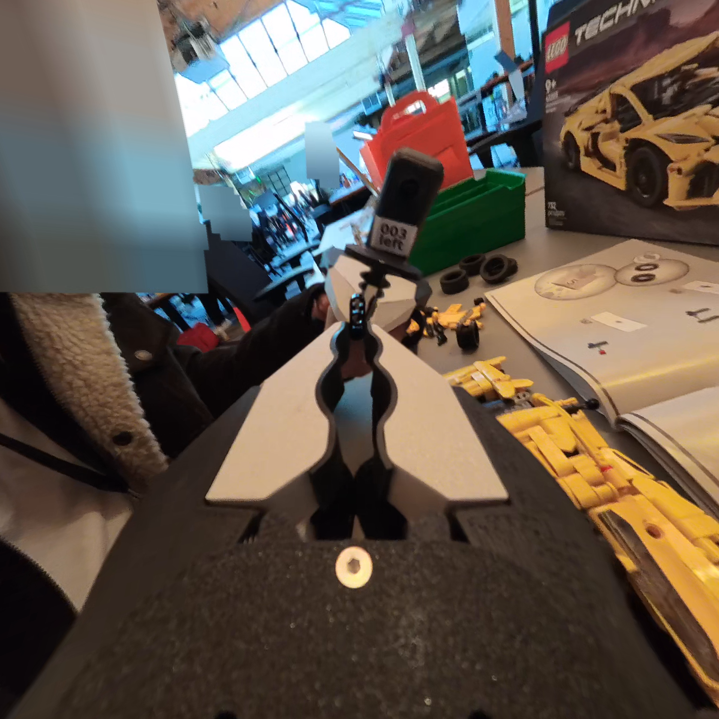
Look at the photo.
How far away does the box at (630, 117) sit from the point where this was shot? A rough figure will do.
344 millimetres
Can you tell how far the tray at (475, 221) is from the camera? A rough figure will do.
525 millimetres
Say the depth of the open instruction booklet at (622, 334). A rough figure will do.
264 millimetres
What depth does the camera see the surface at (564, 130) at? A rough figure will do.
426 millimetres
